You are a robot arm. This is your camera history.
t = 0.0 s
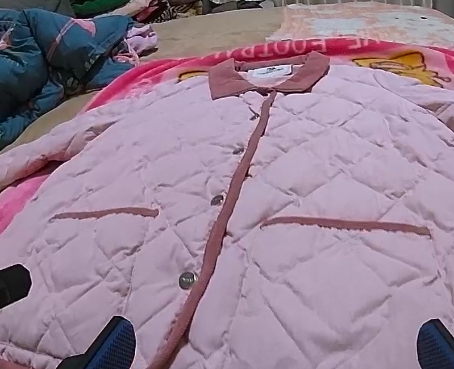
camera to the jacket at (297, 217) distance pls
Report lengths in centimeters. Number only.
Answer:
29.1
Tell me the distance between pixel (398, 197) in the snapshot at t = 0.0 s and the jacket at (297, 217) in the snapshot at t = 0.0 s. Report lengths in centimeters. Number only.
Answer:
10.0
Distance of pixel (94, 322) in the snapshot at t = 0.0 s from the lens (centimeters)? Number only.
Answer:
24.0
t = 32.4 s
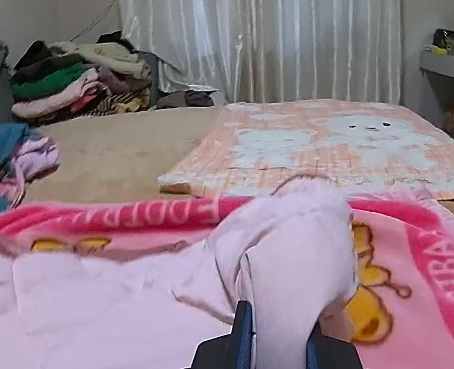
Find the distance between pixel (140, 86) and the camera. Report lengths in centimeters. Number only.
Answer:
235.2
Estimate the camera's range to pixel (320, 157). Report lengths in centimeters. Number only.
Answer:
80.8
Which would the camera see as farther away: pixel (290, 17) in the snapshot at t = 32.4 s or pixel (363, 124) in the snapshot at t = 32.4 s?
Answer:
pixel (290, 17) in the snapshot at t = 32.4 s
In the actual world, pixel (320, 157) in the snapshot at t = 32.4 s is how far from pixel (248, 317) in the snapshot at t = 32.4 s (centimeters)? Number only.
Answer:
75.2
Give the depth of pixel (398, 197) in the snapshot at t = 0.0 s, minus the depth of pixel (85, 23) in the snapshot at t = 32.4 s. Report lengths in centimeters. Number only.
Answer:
-222.4
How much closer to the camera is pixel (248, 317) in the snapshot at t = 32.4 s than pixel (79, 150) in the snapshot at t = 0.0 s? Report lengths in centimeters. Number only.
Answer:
46.5
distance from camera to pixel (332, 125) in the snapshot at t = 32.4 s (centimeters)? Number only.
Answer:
108.8
